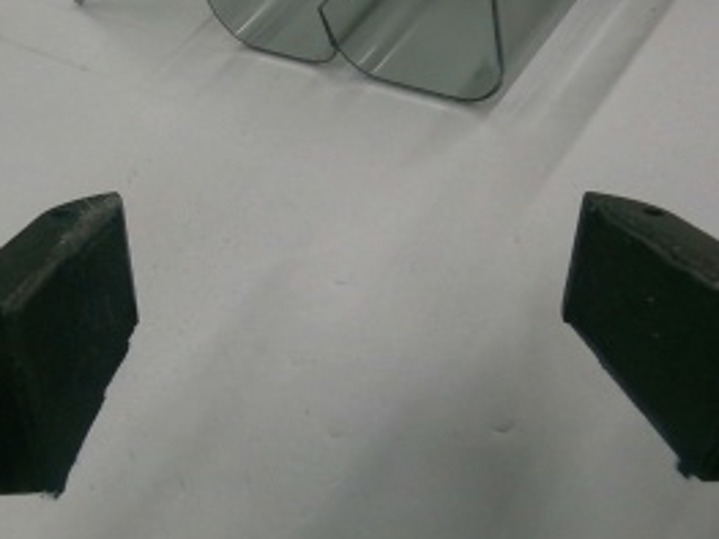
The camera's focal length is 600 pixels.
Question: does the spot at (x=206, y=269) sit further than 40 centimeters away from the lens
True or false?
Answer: false

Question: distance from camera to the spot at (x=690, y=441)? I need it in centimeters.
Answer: 7.9 centimeters.

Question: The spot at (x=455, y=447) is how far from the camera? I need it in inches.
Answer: 5.0 inches.

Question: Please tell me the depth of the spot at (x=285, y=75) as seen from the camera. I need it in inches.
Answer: The spot at (x=285, y=75) sits about 8.3 inches away.

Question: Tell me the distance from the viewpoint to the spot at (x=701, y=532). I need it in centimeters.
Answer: 10.7 centimeters, roughly.

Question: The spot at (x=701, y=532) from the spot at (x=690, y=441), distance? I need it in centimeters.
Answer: Around 4.1 centimeters, point to point.

